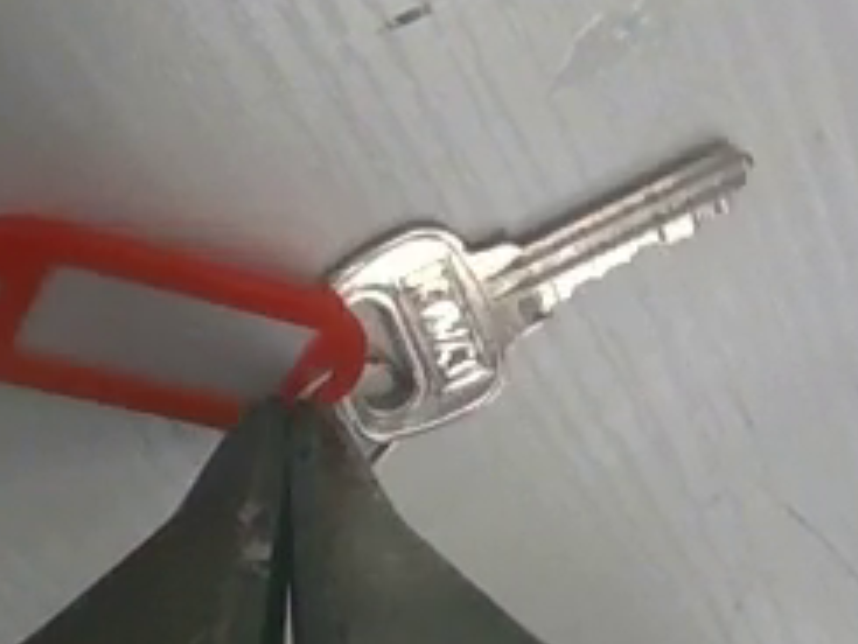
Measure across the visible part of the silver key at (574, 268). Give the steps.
Physical size ≈ 4.3 cm
Opposite edges: (373, 346), (723, 211)
Apparent size = √((723 - 373)² + (346 - 211)²) = 375 px
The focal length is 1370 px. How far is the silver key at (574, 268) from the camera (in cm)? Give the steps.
Distance from the camera = focal length × physical size / apparent size = 1370 × 4.3 / 375 = 15.7 cm
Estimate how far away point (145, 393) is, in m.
0.145
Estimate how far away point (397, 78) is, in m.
0.137
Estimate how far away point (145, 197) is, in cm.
13.6
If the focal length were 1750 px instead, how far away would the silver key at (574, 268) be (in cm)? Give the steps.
Distance from the camera = focal length × physical size / apparent size = 1750 × 4.3 / 375 = 20.1 cm
